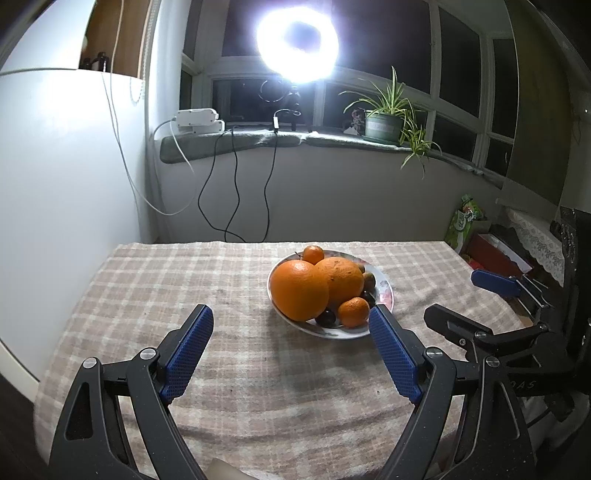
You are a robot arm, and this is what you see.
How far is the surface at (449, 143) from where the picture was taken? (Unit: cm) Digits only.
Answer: 141
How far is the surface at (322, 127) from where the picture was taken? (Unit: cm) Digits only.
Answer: 127
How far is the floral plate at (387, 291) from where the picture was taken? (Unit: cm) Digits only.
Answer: 30
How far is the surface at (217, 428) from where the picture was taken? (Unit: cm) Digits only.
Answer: 15
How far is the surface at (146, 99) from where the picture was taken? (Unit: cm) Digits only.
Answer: 46
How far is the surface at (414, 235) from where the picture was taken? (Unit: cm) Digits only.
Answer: 85
